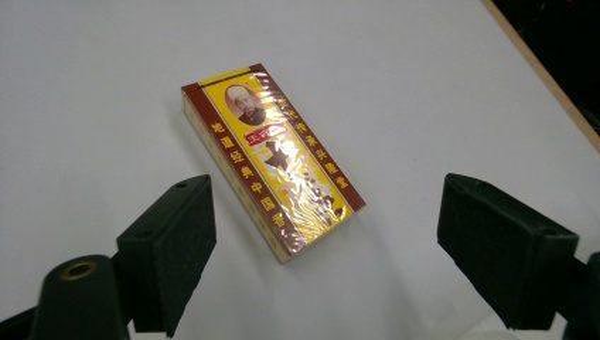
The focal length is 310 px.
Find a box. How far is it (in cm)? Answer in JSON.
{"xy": [296, 193], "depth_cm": 17.6}
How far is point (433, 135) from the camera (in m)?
0.267
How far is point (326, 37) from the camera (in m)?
0.283
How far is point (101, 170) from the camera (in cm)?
17.3
